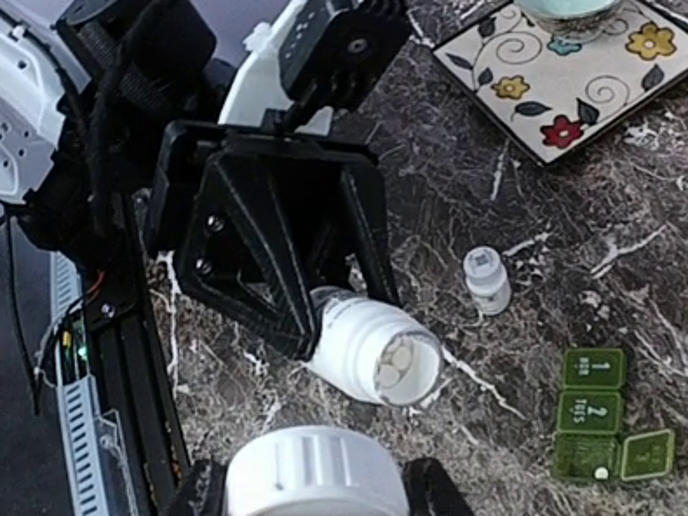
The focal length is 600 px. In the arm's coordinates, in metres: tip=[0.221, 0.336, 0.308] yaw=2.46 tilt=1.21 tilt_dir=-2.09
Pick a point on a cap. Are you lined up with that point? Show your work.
Cap: at (316, 495)
Where the gripper would land if lowered vertically: (314, 486)
Offset right in the picture ≈ 0.008 m
Offset up in the picture ≈ -0.007 m
Picture right, in the arm's axes = (cos(yaw), sin(yaw)) = (cos(2.46), sin(2.46)) = (-0.777, 0.630)
Picture up, in the arm's axes = (-sin(yaw), cos(yaw)) = (-0.630, -0.777)
Move = offset right × picture right + offset up × picture up = 0.008 × (-0.777, 0.630) + (-0.007) × (-0.630, -0.777) = (-0.002, 0.010) m
New position = tip + move = (0.221, 0.336) + (-0.002, 0.010) = (0.219, 0.346) m
Length of the move = √((-0.002)² + 0.010²) = 0.010 m
Lined up (within 0.02 m)? 0.010 < 0.02, so yes
